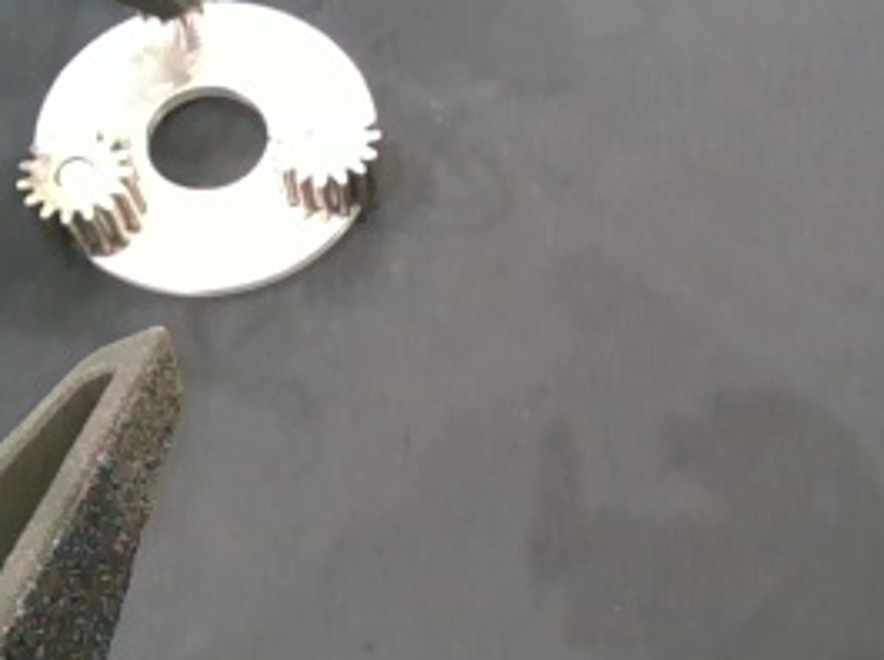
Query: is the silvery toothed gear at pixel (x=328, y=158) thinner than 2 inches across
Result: Yep
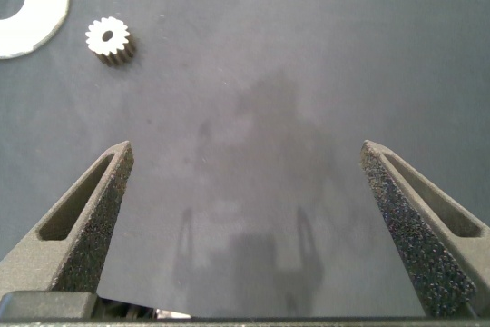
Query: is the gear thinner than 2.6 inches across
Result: Yep
